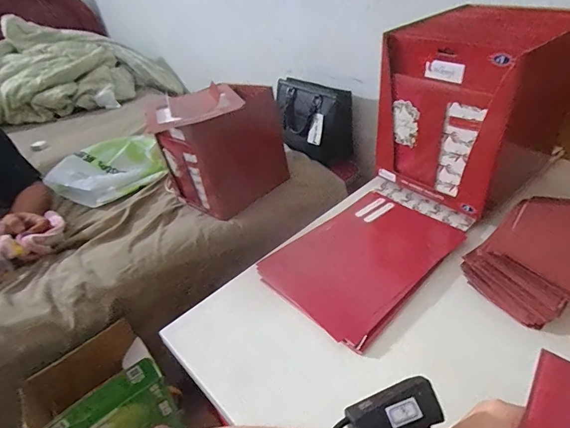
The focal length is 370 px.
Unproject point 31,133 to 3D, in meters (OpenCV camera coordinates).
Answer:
(-1.087, -0.344, 1.585)

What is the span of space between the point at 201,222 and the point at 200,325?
374 mm

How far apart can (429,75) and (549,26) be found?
0.168 metres

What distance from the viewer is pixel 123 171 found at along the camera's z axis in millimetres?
1032

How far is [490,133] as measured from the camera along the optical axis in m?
0.484

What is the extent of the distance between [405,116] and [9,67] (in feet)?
6.098

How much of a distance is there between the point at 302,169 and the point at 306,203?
127 millimetres

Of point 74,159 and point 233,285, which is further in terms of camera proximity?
point 74,159

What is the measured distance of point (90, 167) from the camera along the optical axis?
1.077m

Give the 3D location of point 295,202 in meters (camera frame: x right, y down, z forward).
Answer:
(0.027, -0.029, 0.929)

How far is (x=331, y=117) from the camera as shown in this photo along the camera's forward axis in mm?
1026

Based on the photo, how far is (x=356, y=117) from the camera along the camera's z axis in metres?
1.050

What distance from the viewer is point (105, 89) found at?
1605 mm

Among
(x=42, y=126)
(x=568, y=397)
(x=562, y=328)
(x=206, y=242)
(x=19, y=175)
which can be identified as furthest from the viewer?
(x=42, y=126)

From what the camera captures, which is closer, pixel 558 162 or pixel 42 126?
pixel 558 162

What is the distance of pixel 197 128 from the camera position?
29.06 inches

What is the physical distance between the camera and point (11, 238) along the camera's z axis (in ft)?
2.686

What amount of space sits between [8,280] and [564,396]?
93.0cm

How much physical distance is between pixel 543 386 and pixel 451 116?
1.132ft

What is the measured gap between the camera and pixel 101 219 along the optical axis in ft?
2.991

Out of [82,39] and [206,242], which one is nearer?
[206,242]

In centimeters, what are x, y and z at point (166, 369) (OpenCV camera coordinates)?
(-26.2, 34.3, 81.9)

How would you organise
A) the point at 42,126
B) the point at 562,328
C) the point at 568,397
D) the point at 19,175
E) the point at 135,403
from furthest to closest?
the point at 42,126 > the point at 19,175 > the point at 135,403 > the point at 562,328 > the point at 568,397
